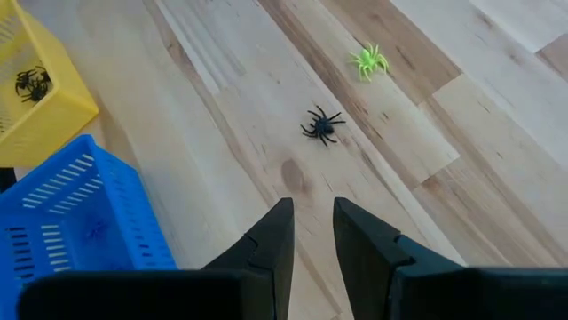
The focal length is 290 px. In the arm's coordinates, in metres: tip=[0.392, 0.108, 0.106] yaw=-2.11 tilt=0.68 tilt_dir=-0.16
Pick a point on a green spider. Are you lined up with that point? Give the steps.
Green spider: pixel (369, 60)
Where the gripper would land if lowered vertically: (347, 222)
Error right in the picture ≈ 0.025 m
Error up in the picture ≈ 0.129 m
Picture right, in the arm's axes = (cos(yaw), sin(yaw)) = (cos(-2.11), sin(-2.11)) = (-0.513, -0.858)
Picture up, in the arm's axes = (-sin(yaw), cos(yaw)) = (0.858, -0.513)
Move = error right × picture right + error up × picture up = 0.025 × (-0.513, -0.858) + 0.129 × (0.858, -0.513) = (0.098, -0.088) m
Target = tip + move = (0.392, 0.108) + (0.098, -0.088) = (0.490, 0.020) m
Distance to move = √(0.098² + (-0.088)²) = 0.132 m
Lined up (within 0.02 m)? 0.132 ≥ 0.02, so no
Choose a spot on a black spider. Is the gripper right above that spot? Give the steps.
Black spider: pixel (322, 125)
Where the gripper would land if lowered vertically: (347, 222)
Error right in the picture ≈ -0.016 m
Error up in the picture ≈ 0.077 m
Picture right, in the arm's axes = (cos(yaw), sin(yaw)) = (cos(-2.11), sin(-2.11)) = (-0.513, -0.858)
Picture up, in the arm's axes = (-sin(yaw), cos(yaw)) = (0.858, -0.513)
Move = error right × picture right + error up × picture up = -0.016 × (-0.513, -0.858) + 0.077 × (0.858, -0.513) = (0.074, -0.026) m
Target = tip + move = (0.392, 0.108) + (0.074, -0.026) = (0.466, 0.082) m
Distance to move = √(0.074² + (-0.026)²) = 0.078 m
Lined up (within 0.02 m)? 0.078 ≥ 0.02, so no
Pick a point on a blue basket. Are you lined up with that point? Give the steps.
Blue basket: pixel (80, 223)
Where the gripper would land if lowered vertically: (347, 222)
Error right in the picture ≈ -0.244 m
Error up in the picture ≈ 0.001 m
Picture right, in the arm's axes = (cos(yaw), sin(yaw)) = (cos(-2.11), sin(-2.11)) = (-0.513, -0.858)
Picture up, in the arm's axes = (-sin(yaw), cos(yaw)) = (0.858, -0.513)
Move = error right × picture right + error up × picture up = -0.244 × (-0.513, -0.858) + 0.001 × (0.858, -0.513) = (0.126, 0.209) m
Target = tip + move = (0.392, 0.108) + (0.126, 0.209) = (0.518, 0.317) m
Distance to move = √(0.126² + 0.209²) = 0.244 m
Lined up (within 0.02 m)? 0.244 ≥ 0.02, so no
